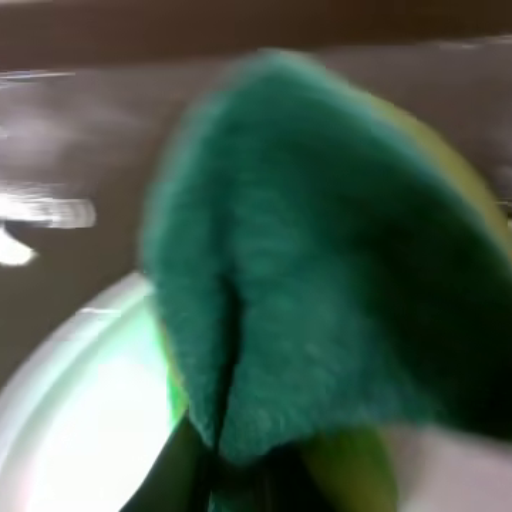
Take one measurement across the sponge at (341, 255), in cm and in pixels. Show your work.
Actual size ≈ 8.8 cm
Endpoints: (282, 52), (391, 422)
Size in the image = √((391 − 282)² + (422 − 52)²) = 386 px
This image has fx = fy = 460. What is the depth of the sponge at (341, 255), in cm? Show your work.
Distance = focal length × actual size ÷ size in the image = 460 × 8.8 ÷ 386 = 10.5 cm
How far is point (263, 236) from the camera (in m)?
0.102
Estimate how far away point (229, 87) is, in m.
0.103
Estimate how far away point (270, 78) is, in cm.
10.1
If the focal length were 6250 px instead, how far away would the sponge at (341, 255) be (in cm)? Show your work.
Distance = focal length × actual size ÷ size in the image = 6250 × 8.8 ÷ 386 = 142.5 cm
